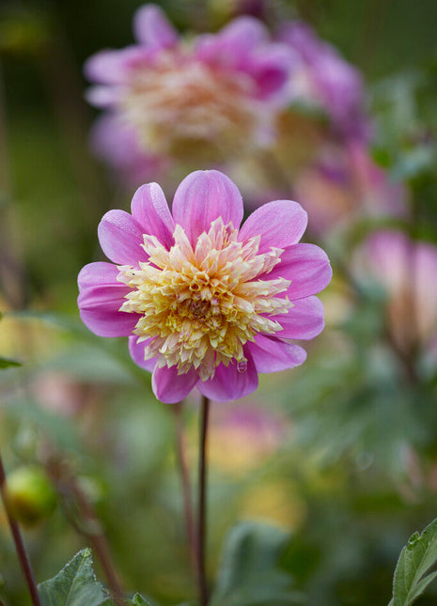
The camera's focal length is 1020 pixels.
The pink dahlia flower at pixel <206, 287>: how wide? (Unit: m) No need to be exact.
0.07 m

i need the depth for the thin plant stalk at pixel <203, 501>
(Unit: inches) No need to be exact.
13 in

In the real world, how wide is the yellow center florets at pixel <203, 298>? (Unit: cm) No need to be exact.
5 cm

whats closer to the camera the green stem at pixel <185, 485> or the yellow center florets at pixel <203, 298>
The yellow center florets

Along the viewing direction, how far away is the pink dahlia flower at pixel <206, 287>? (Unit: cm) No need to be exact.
30 cm

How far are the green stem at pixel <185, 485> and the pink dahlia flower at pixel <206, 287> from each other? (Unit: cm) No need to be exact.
13 cm

